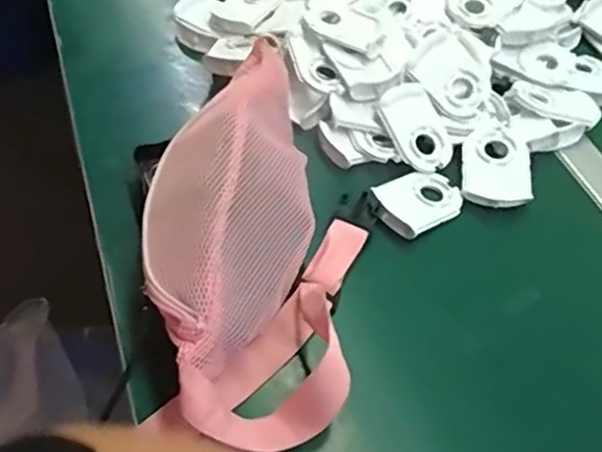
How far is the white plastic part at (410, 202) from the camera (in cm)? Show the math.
Opposite edges: (379, 219), (459, 189)
Real size ~ 7.7 cm
Apparent size = sqrt((459 - 379)**2 + (219 - 189)**2) = 85 px
Focal length ~ 650 px
Depth = focal length * real size / apparent size = 650 * 7.7 / 85 = 58.9 cm
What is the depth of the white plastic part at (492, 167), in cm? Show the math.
Opposite edges: (497, 128), (497, 208)
Real size ~ 7.4 cm
Apparent size = 208 - 128 = 80 px
Depth = focal length * real size / apparent size = 650 * 7.4 / 80 = 60.1 cm
